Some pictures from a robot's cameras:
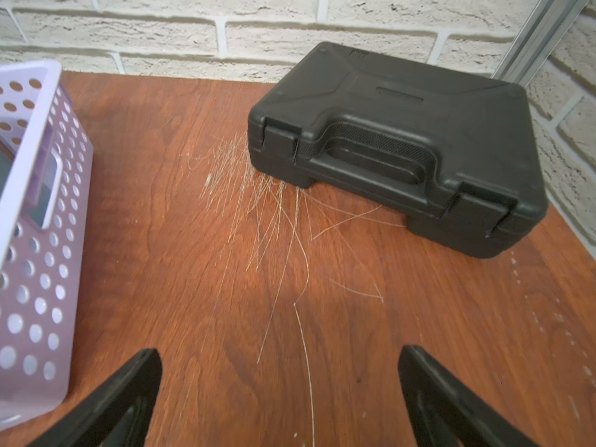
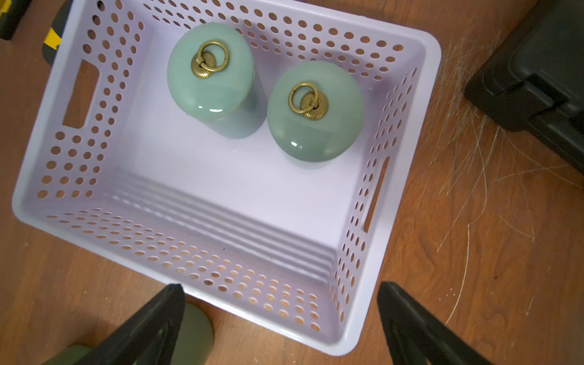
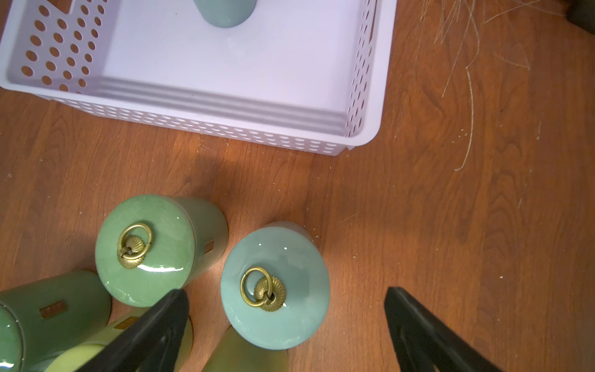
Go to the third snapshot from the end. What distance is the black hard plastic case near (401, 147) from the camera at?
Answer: Roughly 20.3 centimeters.
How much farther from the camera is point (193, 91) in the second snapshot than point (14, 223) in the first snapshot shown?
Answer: 5.8 centimeters.
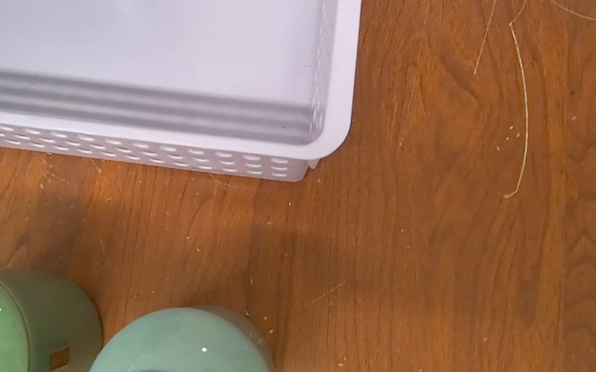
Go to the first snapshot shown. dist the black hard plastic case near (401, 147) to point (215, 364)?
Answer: Roughly 19.6 centimeters.
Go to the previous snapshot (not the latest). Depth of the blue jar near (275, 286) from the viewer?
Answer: Roughly 13.8 centimeters.
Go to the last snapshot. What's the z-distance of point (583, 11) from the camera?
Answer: Roughly 30.5 centimeters.
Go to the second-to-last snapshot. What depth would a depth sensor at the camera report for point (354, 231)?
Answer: Roughly 23.0 centimeters.
